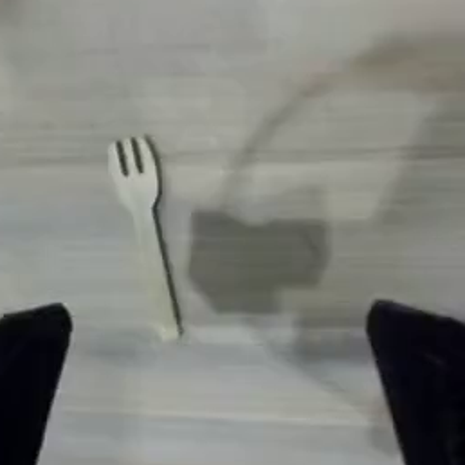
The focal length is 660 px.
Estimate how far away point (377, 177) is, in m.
0.331
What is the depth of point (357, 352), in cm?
35.2
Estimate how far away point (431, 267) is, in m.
0.335
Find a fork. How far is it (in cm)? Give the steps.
Pixel: (136, 172)
Edges: (126, 140), (181, 332)
Apparent size = sqrt((181 - 126)^2 + (332 - 140)^2) = 200 px
Real size ≈ 10.8 cm
Depth = focal length * real size / apparent size = 660 * 10.8 / 200 = 35.6 cm
